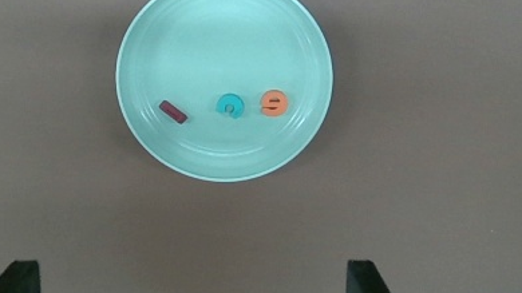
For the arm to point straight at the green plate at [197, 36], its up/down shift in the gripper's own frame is 7 cm up.
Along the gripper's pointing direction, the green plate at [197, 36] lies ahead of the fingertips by 33 cm.
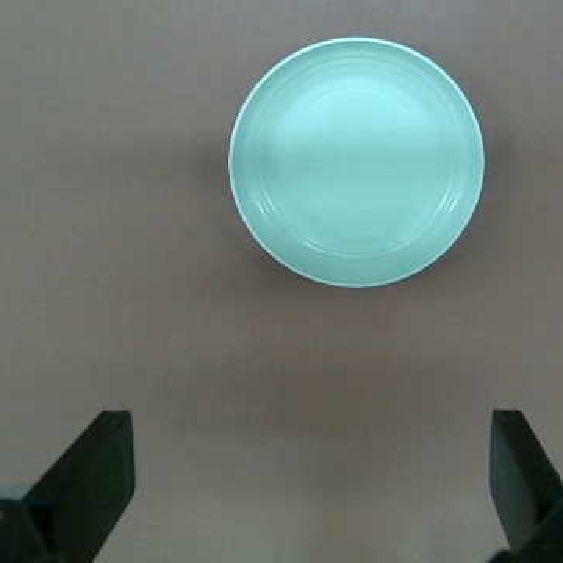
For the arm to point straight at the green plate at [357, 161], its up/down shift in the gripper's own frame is 6 cm up.
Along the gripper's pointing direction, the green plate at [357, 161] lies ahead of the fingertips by 33 cm.
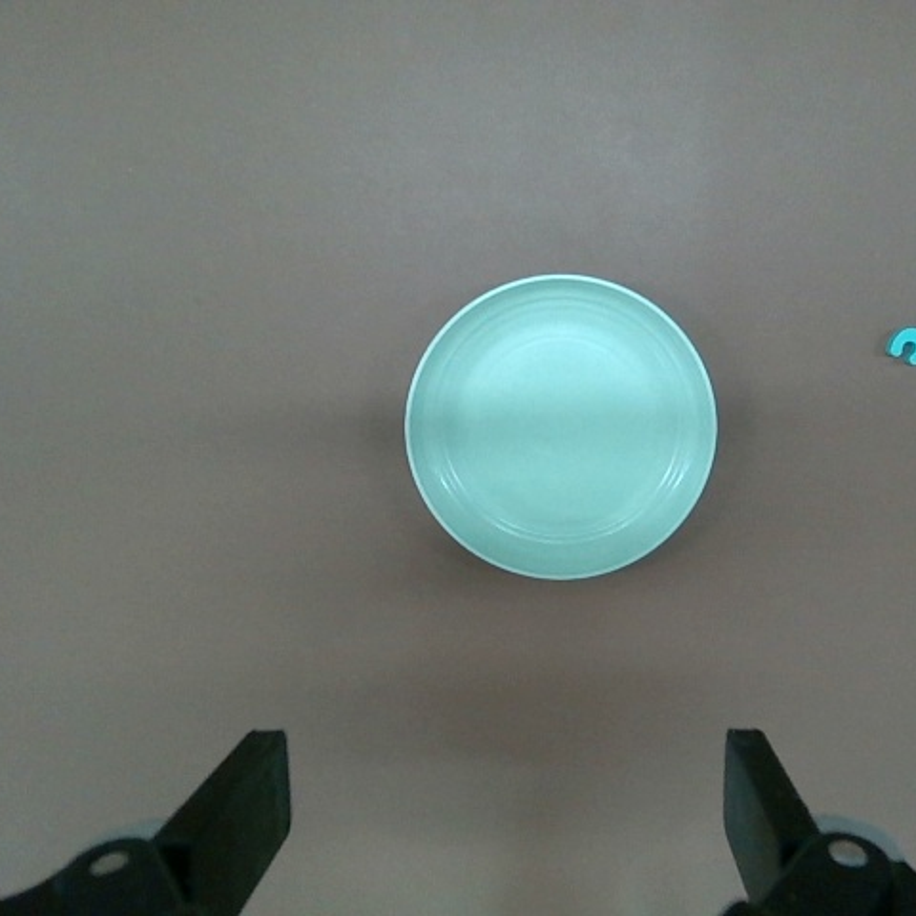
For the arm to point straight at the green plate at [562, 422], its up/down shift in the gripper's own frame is 6 cm up.
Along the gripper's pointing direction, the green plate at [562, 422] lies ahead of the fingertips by 33 cm.
